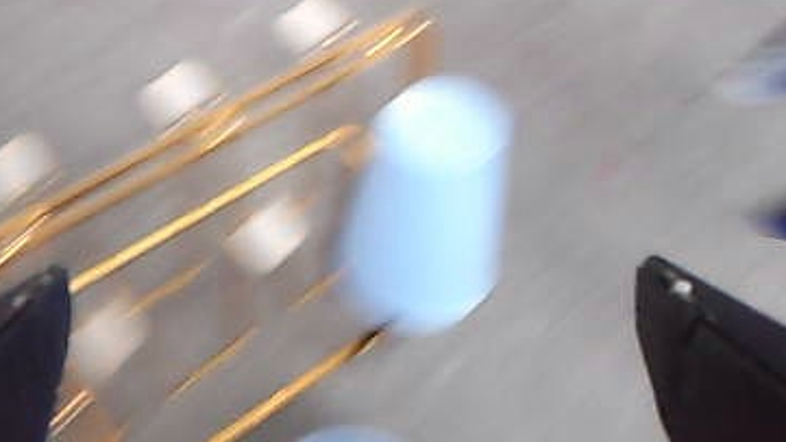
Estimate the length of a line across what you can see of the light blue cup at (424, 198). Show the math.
Physical size ~ 13.2 cm
Edge pixels: (410, 331), (437, 77)
Apparent size = sqrt((437 - 410)**2 + (331 - 77)**2) = 255 px
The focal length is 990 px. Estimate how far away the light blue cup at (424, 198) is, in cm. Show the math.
Distance from the camera = focal length * physical size / apparent size = 990 * 13.2 / 255 = 51.2 cm
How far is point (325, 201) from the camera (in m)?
0.608
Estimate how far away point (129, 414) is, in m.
0.528
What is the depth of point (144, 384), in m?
0.538
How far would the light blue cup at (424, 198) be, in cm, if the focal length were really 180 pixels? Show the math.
Distance from the camera = focal length * physical size / apparent size = 180 * 13.2 / 255 = 9.3 cm
